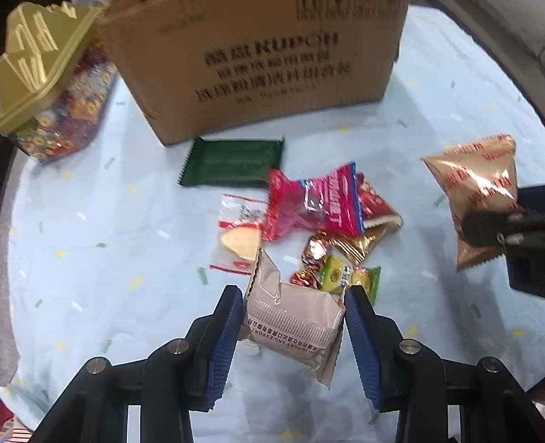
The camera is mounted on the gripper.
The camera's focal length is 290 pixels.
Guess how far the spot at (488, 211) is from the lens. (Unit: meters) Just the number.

0.116

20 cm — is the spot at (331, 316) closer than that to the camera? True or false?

True

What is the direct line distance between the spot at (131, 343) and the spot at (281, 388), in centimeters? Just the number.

12.7

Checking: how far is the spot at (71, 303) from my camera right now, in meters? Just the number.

0.220

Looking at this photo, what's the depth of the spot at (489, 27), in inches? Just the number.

24.4

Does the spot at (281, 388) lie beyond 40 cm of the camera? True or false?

False

